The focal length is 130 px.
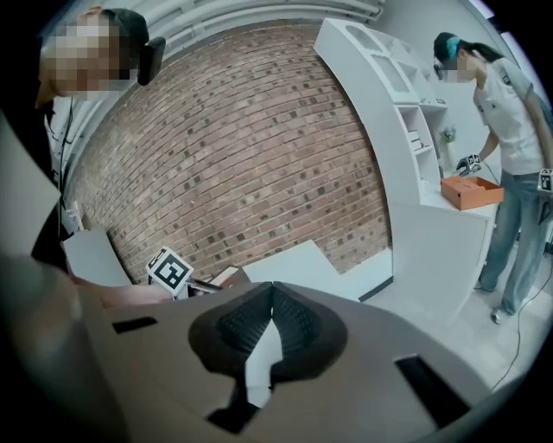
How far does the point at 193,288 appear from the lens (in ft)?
0.746

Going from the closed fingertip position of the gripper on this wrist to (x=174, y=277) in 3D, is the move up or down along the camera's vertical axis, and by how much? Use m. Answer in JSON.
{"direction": "down", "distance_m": 0.059}

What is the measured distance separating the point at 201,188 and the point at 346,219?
899 millimetres

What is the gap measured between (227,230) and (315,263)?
514mm

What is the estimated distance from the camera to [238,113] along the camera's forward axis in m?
0.614

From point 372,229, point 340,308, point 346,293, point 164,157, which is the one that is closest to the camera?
point 340,308

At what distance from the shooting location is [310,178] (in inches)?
27.93

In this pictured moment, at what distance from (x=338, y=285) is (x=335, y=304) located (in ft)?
1.204

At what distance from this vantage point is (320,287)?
15.20 inches

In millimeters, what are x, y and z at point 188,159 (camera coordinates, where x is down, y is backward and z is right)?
(-347, -646, -502)

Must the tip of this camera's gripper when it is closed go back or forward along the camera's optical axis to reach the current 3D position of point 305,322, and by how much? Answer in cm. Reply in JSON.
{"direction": "back", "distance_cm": 4.1}

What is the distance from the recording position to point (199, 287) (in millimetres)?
234

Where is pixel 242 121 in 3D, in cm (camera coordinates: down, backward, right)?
(-54.8, -62.6, -18.1)

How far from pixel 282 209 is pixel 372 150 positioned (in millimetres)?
727

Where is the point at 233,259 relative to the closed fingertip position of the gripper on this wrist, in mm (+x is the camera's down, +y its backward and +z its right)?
(198, -670, -248)

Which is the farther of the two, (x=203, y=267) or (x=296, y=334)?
(x=203, y=267)

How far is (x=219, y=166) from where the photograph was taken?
668 mm

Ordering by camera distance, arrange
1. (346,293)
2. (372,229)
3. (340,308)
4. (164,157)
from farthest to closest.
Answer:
(372,229), (164,157), (346,293), (340,308)

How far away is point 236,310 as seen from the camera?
2.56 inches

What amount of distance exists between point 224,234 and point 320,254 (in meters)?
0.540

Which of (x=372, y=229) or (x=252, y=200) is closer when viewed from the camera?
(x=252, y=200)

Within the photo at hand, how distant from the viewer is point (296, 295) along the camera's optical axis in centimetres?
8.1

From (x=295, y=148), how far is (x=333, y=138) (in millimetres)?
254

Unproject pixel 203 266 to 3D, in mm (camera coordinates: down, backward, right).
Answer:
(312, -776, -470)

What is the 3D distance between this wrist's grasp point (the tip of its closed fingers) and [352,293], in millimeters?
338

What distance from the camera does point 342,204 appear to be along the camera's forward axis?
74.9 centimetres

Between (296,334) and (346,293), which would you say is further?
(346,293)
